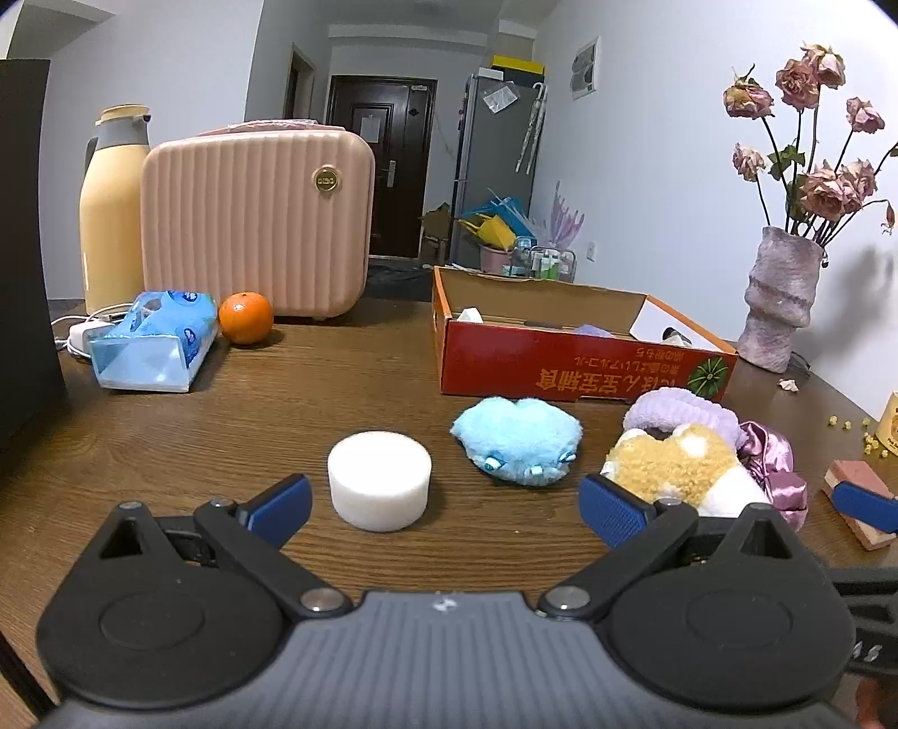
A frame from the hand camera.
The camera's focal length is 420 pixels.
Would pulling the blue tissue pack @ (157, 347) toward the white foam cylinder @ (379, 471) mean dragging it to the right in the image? yes
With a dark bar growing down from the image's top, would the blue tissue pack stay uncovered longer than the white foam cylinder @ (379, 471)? no
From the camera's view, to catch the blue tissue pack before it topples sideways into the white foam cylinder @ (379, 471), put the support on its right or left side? right
